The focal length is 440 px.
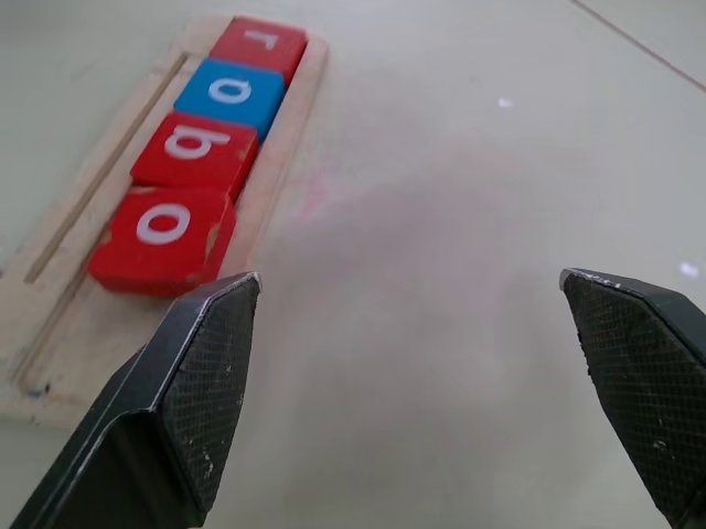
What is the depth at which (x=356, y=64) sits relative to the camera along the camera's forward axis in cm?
18.4

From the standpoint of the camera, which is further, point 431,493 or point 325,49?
point 325,49

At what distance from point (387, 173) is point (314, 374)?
0.250 ft

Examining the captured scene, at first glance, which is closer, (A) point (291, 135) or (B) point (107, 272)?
(B) point (107, 272)

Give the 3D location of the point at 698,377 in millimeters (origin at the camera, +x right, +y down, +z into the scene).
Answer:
(49, 16, 60)

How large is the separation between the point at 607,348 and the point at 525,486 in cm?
4.0

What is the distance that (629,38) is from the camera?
233 millimetres

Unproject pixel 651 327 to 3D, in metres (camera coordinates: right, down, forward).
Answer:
(0.050, 0.010, 0.070)

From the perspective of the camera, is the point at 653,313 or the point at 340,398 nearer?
the point at 653,313

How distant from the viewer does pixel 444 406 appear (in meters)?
0.11

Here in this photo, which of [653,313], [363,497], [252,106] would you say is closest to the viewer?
[653,313]

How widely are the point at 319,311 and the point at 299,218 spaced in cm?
3.2

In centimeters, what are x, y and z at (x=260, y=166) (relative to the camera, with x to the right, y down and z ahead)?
(-2.8, -3.1, 14.0)

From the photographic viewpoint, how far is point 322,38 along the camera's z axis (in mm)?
192

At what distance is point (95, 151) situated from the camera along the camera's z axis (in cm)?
13.4

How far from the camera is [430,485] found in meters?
0.10

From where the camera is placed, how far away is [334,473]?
101mm

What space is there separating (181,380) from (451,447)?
72mm

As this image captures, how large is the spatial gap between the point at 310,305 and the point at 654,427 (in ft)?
0.26

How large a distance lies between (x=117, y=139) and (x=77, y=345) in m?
0.07

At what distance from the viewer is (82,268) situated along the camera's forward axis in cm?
11.4

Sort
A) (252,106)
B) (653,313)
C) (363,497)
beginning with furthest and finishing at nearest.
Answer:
(252,106)
(363,497)
(653,313)

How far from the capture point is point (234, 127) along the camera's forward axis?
5.46 inches
